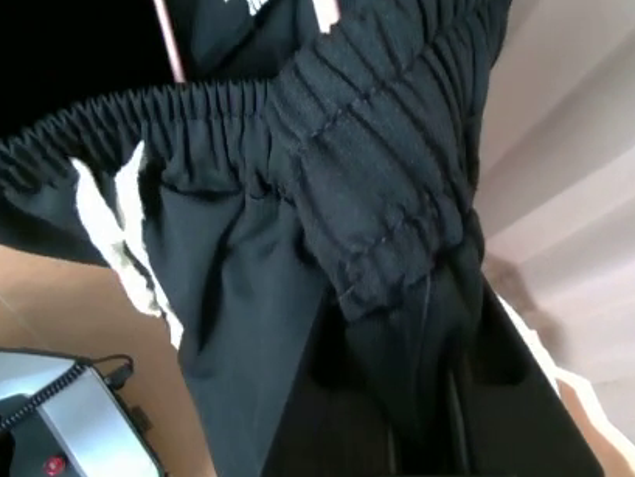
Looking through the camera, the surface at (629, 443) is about 1.32m away.
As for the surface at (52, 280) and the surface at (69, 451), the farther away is the surface at (52, 280).
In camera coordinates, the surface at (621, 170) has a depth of 0.78m.
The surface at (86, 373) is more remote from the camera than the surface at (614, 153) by 0.15m.
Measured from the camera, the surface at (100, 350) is 1.14m away.
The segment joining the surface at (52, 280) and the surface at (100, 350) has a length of 0.19m.
